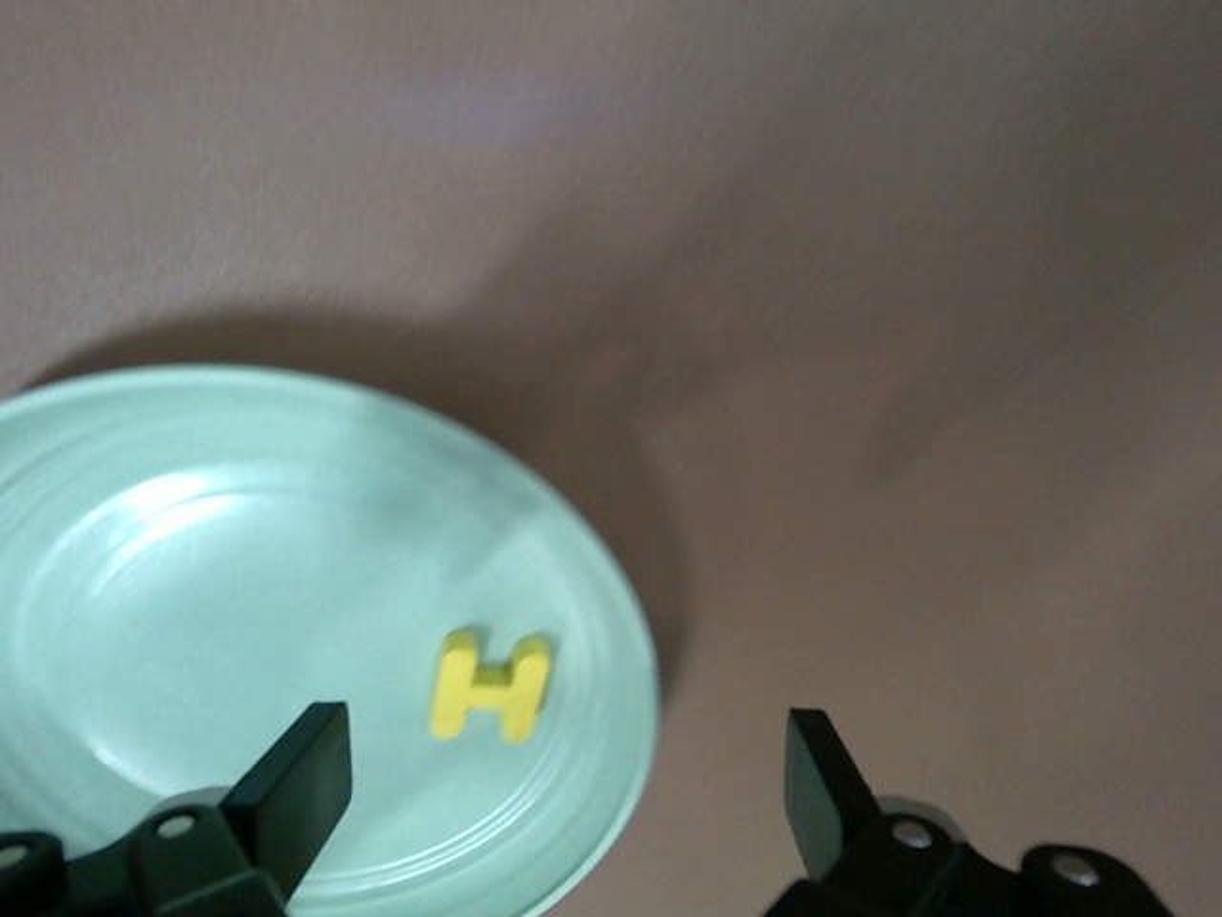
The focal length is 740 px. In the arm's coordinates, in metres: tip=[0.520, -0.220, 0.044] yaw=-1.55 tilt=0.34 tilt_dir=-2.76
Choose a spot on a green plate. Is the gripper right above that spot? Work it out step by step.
Green plate: at (230, 574)
Spot straight below the gripper: (560, 635)
Error right in the picture ≈ -0.084 m
Error up in the picture ≈ 0.024 m
Picture right, in the arm's axes = (cos(yaw), sin(yaw)) = (cos(-1.55), sin(-1.55)) = (0.021, -1.000)
Picture up, in the arm's axes = (-sin(yaw), cos(yaw)) = (1.000, 0.021)
Move = error right · picture right + error up · picture up = -0.084 · (0.021, -1.000) + 0.024 · (1.000, 0.021) = (0.022, 0.085) m
Goal = tip + move = (0.520, -0.220) + (0.022, 0.085) = (0.542, -0.135) m
Length of the move = √(0.022² + 0.085²) = 0.088 m
Lined up (within 0.02 m)? 0.088 ≥ 0.02, so no
